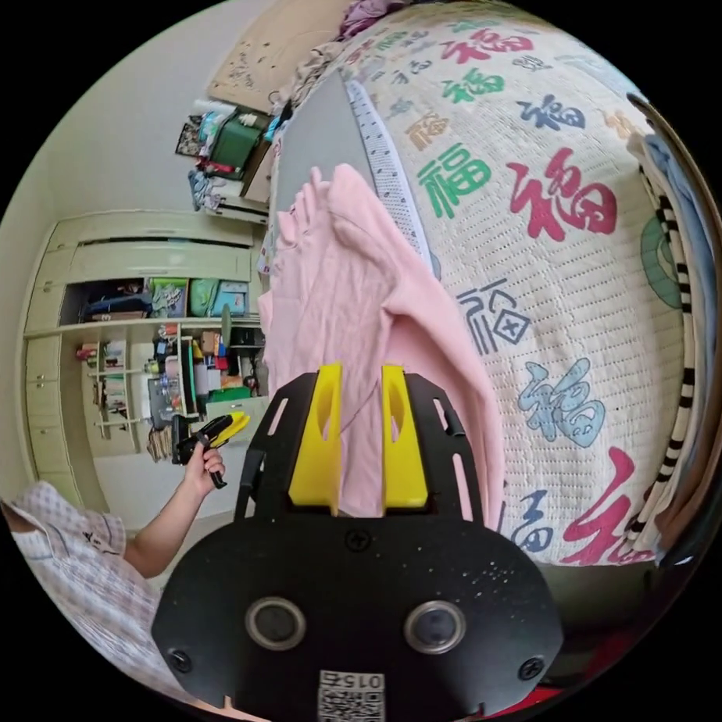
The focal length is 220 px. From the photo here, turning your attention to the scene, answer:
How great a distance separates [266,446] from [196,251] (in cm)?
246.2

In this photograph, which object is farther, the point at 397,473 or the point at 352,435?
the point at 352,435

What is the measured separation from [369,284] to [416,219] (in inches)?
4.07

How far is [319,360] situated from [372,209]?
0.253 m

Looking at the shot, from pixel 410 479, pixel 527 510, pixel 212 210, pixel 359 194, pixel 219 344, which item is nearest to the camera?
pixel 410 479

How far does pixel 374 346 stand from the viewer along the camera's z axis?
0.910 ft

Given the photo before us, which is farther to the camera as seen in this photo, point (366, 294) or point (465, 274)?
point (366, 294)

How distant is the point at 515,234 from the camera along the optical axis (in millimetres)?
161

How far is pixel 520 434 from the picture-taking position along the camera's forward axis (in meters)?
0.171

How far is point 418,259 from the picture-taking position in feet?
0.747

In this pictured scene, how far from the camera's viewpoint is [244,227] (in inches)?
75.70

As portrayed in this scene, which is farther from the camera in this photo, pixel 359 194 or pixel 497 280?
pixel 359 194

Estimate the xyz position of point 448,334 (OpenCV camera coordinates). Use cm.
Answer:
(8.1, -2.5, 19.8)

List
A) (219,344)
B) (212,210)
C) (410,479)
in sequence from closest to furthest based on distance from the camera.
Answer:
1. (410,479)
2. (212,210)
3. (219,344)

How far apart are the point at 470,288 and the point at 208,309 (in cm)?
228.2

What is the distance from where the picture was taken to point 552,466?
14.4 cm

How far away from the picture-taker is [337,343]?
1.121 ft

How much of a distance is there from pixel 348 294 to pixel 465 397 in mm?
212

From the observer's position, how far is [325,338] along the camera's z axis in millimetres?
365

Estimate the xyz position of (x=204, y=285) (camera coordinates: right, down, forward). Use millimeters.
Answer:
(-1484, -730, 1748)

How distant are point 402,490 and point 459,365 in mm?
157

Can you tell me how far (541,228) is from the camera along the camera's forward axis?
14.1cm

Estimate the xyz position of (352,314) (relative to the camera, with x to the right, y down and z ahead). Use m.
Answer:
(-0.013, -0.066, 0.313)
